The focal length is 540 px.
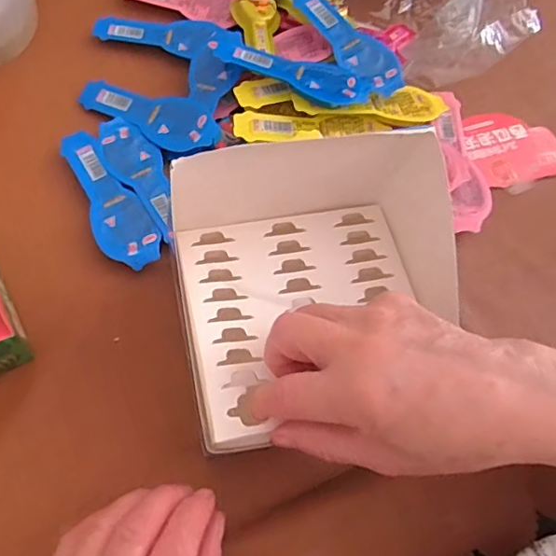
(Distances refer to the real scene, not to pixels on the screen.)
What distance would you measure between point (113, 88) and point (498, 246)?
32.6 cm

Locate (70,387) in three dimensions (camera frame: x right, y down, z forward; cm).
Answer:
(-13.4, 7.0, 34.3)

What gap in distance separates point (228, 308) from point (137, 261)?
8.3 centimetres

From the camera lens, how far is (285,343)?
0.284m

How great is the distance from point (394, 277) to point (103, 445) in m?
0.209

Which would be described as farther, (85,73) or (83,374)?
(85,73)

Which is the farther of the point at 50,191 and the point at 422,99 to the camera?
the point at 422,99

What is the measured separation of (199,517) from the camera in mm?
268

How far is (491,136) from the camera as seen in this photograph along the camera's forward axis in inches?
18.31

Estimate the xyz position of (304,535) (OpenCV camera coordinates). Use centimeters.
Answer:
(1.2, 14.4, 33.4)

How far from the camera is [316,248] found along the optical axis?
35.7cm

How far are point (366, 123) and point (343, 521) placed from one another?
0.284m

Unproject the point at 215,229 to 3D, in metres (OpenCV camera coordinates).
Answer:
(-0.041, -0.032, 0.346)

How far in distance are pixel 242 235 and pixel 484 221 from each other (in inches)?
7.65

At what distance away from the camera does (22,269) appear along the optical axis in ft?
1.203

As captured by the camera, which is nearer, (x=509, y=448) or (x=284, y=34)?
(x=509, y=448)

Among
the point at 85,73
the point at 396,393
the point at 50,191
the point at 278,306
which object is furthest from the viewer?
the point at 85,73

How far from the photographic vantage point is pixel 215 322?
319 millimetres

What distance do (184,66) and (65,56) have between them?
0.107m

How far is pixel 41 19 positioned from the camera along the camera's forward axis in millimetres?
446

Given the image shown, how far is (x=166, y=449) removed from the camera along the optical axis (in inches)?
13.37

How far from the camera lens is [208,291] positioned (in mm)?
327

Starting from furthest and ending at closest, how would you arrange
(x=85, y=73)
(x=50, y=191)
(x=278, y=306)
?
(x=85, y=73)
(x=50, y=191)
(x=278, y=306)
